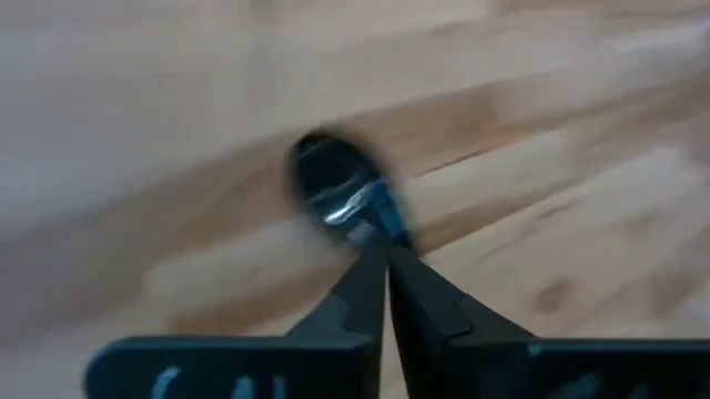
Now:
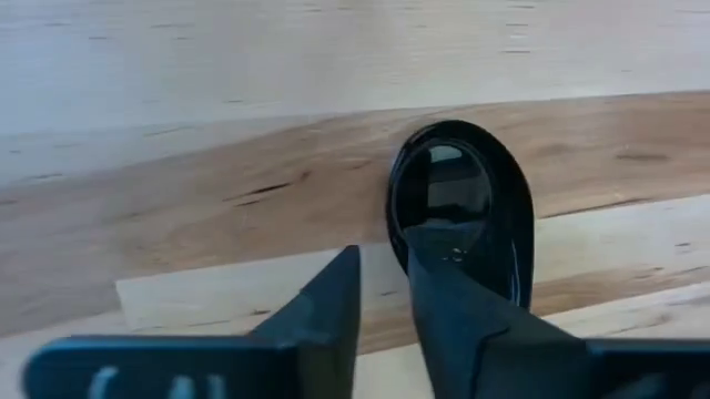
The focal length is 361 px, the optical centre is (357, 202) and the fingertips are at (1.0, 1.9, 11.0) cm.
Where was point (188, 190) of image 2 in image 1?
[177, 201]
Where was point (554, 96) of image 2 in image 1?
[388, 103]
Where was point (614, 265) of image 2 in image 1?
[475, 201]
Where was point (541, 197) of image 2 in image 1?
[410, 163]
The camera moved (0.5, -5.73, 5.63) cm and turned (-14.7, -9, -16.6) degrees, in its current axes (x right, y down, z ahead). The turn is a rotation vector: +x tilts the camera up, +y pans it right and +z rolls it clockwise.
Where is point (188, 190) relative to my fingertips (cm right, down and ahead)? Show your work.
Match in image 1: (177, 201)
Lens distortion: small
Corrected for the turn = (177, 201) rotated by (14.7, 9, 16.6) degrees = (256, 67)
Shift in y = 67 - 190 = -123 px
Pixels from centre = 67 - 202 = -135 px
Depth = (focal length * move down - pixels from centre * move ahead) / shift = (361 * (-5.73) - (-135) * 5.63) / (-123) = (-2068.53 - (-760.05)) / (-123) = -1308.48 / (-123) = 10.6 cm
Right of the camera = (x - centre x) * depth / focal length = (188 - 357) * 10.6 / 361 = -5.0 cm
Down from the camera = (y - centre y) * depth / focal length = (190 - 202) * 10.6 / 361 = -0.4 cm
From the fingertips = (right, down, depth) - fingertips = (-5.0, -0.4, 10.6) - (1.0, 1.9, 11.0) = (-6.0, -2.3, -0.4) cm
If I closed now, would that point be between the fingertips? no
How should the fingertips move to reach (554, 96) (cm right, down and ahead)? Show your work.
Match in image 1: (388, 103)
Lens distortion: small
Corrected for the turn = (388, 103) rotated by (14.7, 9, 16.6) degrees = (499, 13)
Shift in y = 13 - 96 = -83 px
Pixels from centre = 13 - 202 = -189 px
Depth = (focal length * move down - pixels from centre * move ahead) / shift = (361 * (-5.73) - (-189) * 5.63) / (-83) = (-2068.53 - (-1064.07)) / (-83) = -1004.46 / (-83) = 12.1 cm
Right of the camera = (x - centre x) * depth / focal length = (554 - 357) * 12.1 / 361 = 6.6 cm
Down from the camera = (y - centre y) * depth / focal length = (96 - 202) * 12.1 / 361 = -3.6 cm
From the fingertips = (right, down, depth) - fingertips = (6.6, -3.6, 12.1) - (1.0, 1.9, 11.0) = (5.6, -5.5, 1.1) cm
If I closed now, would that point be between the fingertips? no
